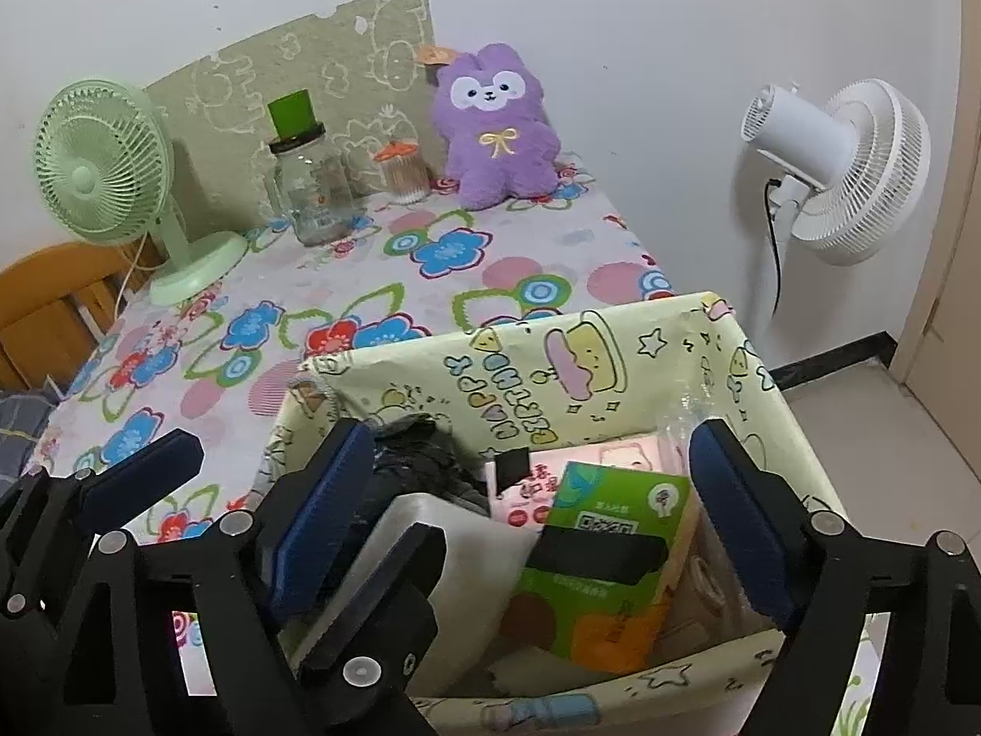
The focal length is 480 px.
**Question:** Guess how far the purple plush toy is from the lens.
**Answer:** 52.0 centimetres

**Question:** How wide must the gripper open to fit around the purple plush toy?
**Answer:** 12.1 centimetres

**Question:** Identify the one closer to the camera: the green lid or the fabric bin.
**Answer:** the fabric bin

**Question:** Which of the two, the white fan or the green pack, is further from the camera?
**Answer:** the white fan

